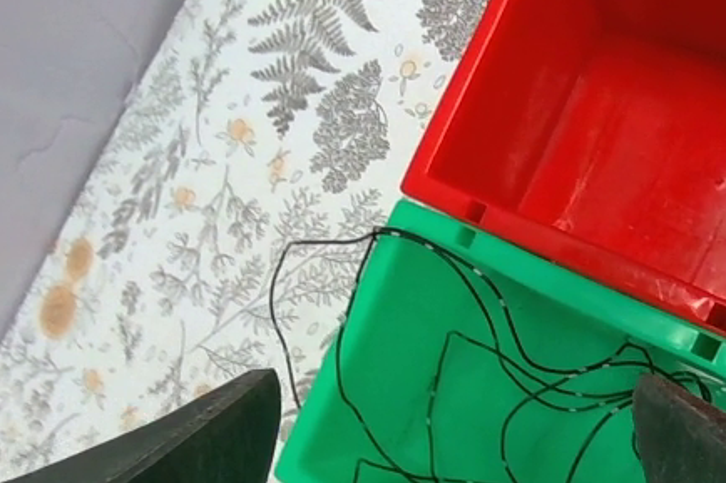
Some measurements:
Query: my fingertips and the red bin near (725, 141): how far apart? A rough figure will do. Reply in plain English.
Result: Estimated at 0.18 m.
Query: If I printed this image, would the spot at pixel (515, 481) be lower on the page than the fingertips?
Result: Yes.
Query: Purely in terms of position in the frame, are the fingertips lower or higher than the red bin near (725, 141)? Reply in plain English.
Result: The fingertips are lower in the frame.
